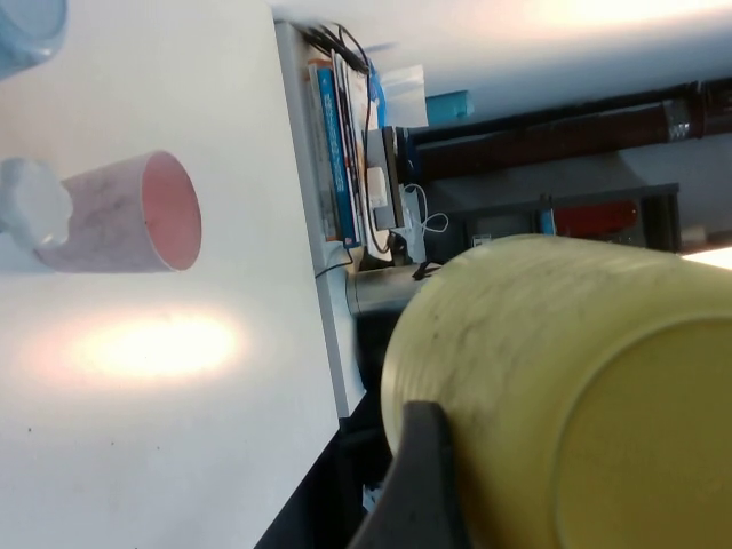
Along the viewing direction, how far away is the pink cup at (126, 212)?
(A) 74.6 cm
(B) 42.6 cm
Answer:
(B) 42.6 cm
I'd like the distance from the camera to the spot at (620, 345).
(A) 3.6 cm
(B) 5.6 cm
(C) 8.7 cm
(D) 2.3 cm
Answer:
(C) 8.7 cm
Which is at less depth: the spot at (669, 164) or the spot at (536, 187)?
(A) the spot at (536, 187)
(B) the spot at (669, 164)
Answer:
(B) the spot at (669, 164)
Ranking the spot at (364, 71) and the spot at (480, 344) by distance from the camera, which comes out farther?
(A) the spot at (480, 344)
(B) the spot at (364, 71)
Answer:
(B) the spot at (364, 71)
How distant is the spot at (480, 344) from the pink cup at (126, 212)?
(A) 17.1 cm
(B) 35.7 cm
(C) 156.9 cm
(D) 74.9 cm
Answer:
(B) 35.7 cm
Depth of the spot at (219, 98) from the viewer?
(A) 127.0 cm
(B) 82.9 cm
Answer:
(B) 82.9 cm
